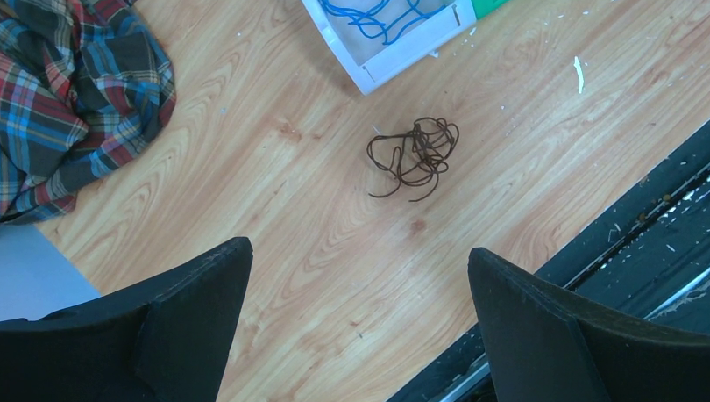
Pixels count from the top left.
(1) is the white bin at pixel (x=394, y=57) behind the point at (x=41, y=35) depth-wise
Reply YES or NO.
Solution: NO.
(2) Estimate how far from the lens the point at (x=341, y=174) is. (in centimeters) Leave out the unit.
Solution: 40
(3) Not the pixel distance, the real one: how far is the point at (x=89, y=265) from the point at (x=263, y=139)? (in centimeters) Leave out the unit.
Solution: 29
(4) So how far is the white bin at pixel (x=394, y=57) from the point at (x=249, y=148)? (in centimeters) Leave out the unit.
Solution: 19
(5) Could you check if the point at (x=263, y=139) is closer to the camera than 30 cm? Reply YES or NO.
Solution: NO.
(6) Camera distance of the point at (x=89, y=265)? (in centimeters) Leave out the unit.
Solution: 48
